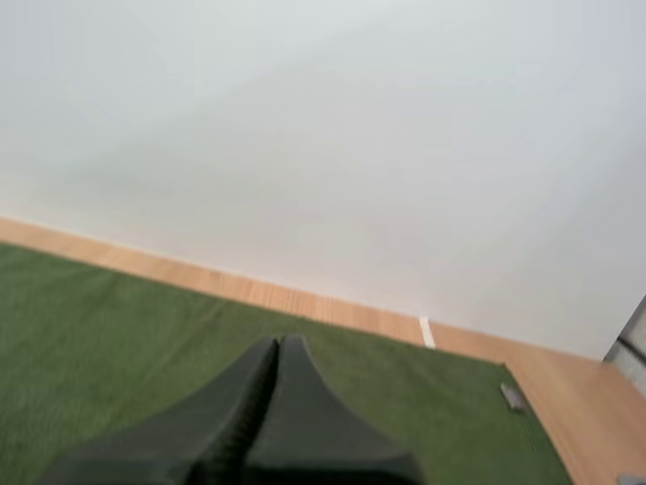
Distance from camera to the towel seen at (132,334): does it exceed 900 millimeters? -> No.
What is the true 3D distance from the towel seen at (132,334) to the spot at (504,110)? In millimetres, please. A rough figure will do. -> Approx. 430 millimeters.
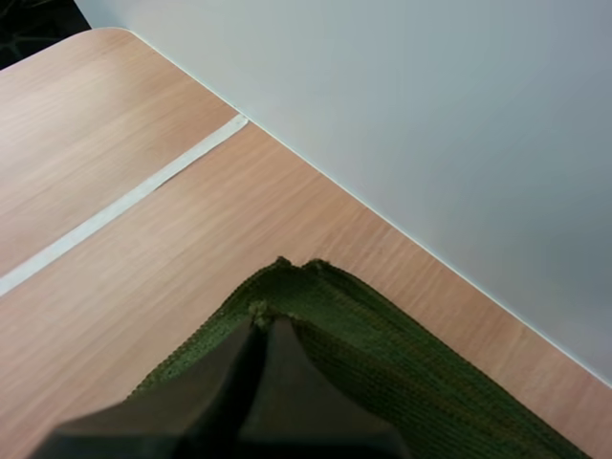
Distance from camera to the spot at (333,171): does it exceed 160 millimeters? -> Yes.
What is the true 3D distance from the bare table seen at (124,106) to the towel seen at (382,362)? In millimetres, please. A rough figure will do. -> Approx. 260 millimeters.
